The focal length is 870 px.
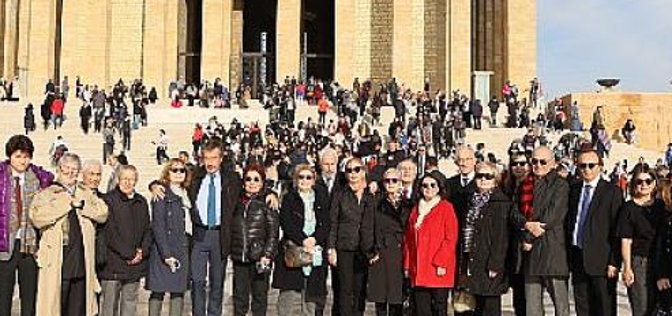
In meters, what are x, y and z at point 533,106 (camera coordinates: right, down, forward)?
(6.65, -1.72, 28.89)

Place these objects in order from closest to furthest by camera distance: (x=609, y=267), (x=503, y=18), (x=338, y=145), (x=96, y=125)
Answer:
(x=609, y=267), (x=338, y=145), (x=96, y=125), (x=503, y=18)

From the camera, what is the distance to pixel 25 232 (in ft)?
21.0

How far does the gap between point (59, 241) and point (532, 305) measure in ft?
11.5

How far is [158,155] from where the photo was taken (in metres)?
20.8

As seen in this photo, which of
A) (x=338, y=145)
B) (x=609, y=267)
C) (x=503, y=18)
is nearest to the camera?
(x=609, y=267)

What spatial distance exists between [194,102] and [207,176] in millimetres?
21113

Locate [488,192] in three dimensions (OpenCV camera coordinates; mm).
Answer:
(1180, 268, 6673)

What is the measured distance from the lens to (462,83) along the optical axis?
1300 inches

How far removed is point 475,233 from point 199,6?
33465 mm

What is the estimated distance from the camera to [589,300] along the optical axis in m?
6.30

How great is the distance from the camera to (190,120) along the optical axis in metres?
25.6

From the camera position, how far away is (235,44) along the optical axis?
35557 millimetres

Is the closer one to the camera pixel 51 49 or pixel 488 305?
pixel 488 305

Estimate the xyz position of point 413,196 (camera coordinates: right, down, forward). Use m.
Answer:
(0.65, 0.32, 7.22)

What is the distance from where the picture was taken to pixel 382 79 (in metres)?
34.3

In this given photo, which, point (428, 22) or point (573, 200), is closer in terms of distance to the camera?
point (573, 200)

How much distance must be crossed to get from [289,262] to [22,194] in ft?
6.81

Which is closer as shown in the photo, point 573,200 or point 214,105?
point 573,200

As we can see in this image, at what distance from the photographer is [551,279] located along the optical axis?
6.39 metres

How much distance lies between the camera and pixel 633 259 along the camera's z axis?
6075 millimetres

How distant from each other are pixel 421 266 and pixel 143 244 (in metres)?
2.14

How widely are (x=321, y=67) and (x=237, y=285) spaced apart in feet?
108
